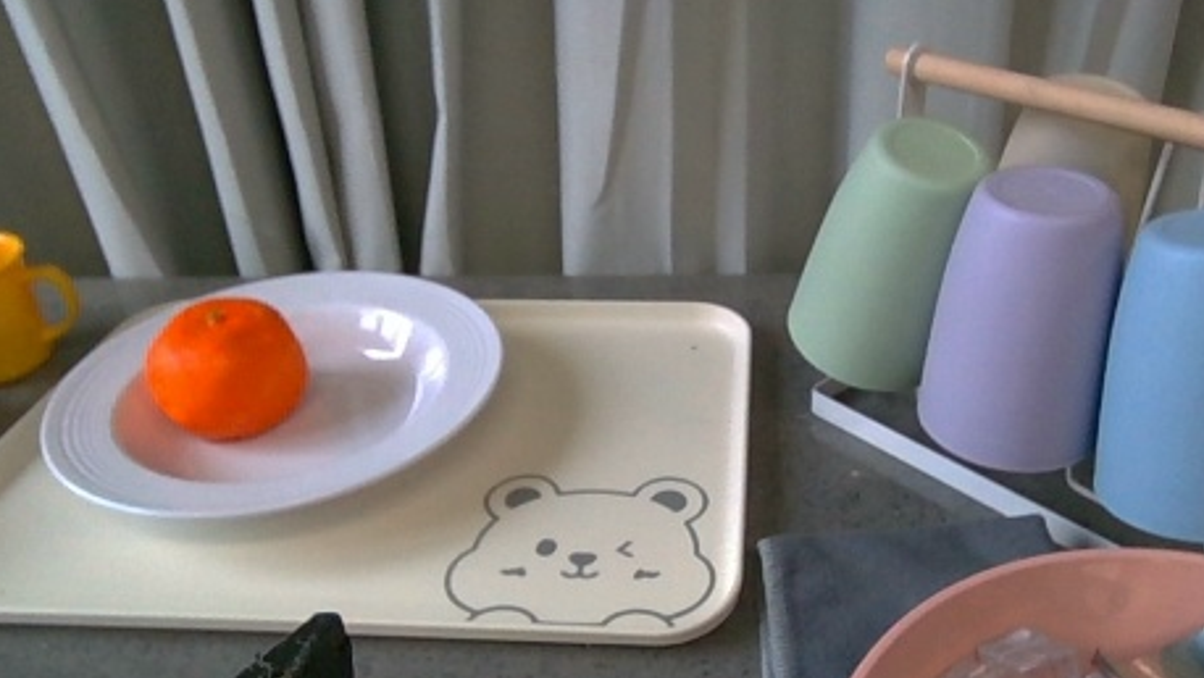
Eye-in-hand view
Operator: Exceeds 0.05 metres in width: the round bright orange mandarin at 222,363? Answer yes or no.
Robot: Yes.
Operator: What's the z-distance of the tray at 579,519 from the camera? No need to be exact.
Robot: 0.48 metres.
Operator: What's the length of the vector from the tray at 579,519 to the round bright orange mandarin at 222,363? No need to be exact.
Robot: 0.19 metres.
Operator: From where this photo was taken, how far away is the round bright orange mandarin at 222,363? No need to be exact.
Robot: 0.50 metres.
